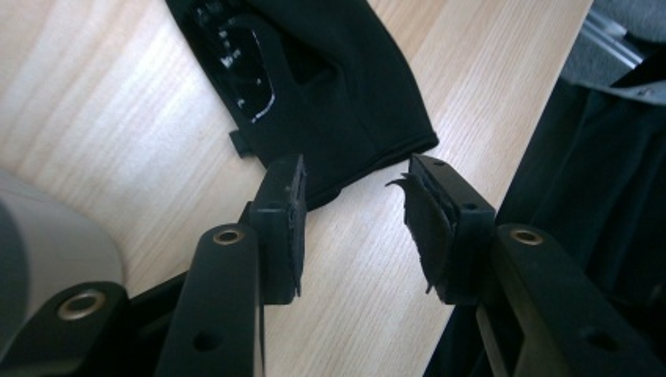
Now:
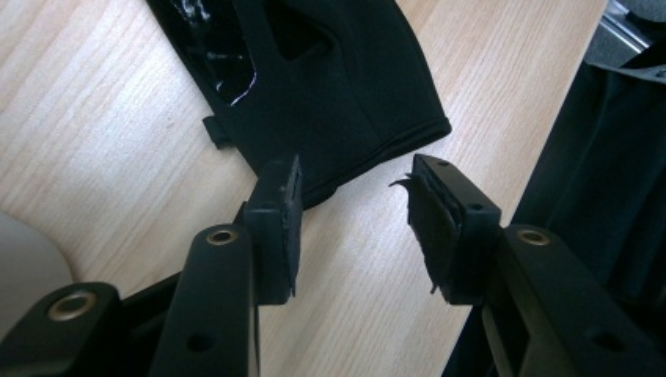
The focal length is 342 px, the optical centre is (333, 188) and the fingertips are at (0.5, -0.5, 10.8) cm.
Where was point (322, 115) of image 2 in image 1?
[328, 129]
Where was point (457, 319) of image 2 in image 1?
[443, 315]
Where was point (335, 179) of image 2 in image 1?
[338, 183]
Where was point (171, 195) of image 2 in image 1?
[202, 196]
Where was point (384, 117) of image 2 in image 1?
[380, 131]
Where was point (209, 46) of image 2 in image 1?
[235, 73]
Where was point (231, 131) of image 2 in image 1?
[252, 142]
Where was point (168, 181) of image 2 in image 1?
[199, 184]
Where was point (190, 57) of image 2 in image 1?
[220, 81]
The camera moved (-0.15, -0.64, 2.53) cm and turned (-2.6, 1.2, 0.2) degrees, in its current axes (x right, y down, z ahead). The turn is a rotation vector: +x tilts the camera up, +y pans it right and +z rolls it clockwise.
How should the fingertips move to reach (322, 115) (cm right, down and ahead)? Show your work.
In image 1: (328, 129)
Lens distortion: small
Corrected for the turn = (328, 129) rotated by (2.6, -1.2, -0.2) degrees = (321, 113)
Disparity in y = 113 - 115 = -2 px, too small to triangulate
Depth by eye ~ 13.2 cm
Right of the camera = (x - centre x) * depth / focal length = (322 - 333) * 13.2 / 342 = -0.4 cm
Down from the camera = (y - centre y) * depth / focal length = (115 - 188) * 13.2 / 342 = -2.8 cm
From the fingertips = (right, down, depth) - fingertips = (-0.4, -2.8, 13.2) - (0.5, -0.5, 10.8) = (-0.9, -2.3, 2.4) cm
Between the fingers? no
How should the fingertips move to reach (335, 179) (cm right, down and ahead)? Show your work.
In image 1: (338, 183)
Lens distortion: small
Corrected for the turn = (338, 183) rotated by (2.6, -1.2, -0.2) degrees = (331, 167)
Disparity in y = 167 - 179 = -12 px
Pixels from centre = 167 - 188 = -21 px
Depth = (focal length * move down - pixels from centre * move ahead) / disparity = (342 * (-0.64) - (-21) * 2.53) / (-12) = (-218.88 - (-53.13)) / (-12) = -165.75 / (-12) = 13.8 cm
Right of the camera = (x - centre x) * depth / focal length = (335 - 333) * 13.8 / 342 = 0.1 cm
Down from the camera = (y - centre y) * depth / focal length = (179 - 188) * 13.8 / 342 = -0.4 cm
From the fingertips = (right, down, depth) - fingertips = (0.1, -0.4, 13.8) - (0.5, -0.5, 10.8) = (-0.4, 0.1, 3.0) cm
Between the fingers? no
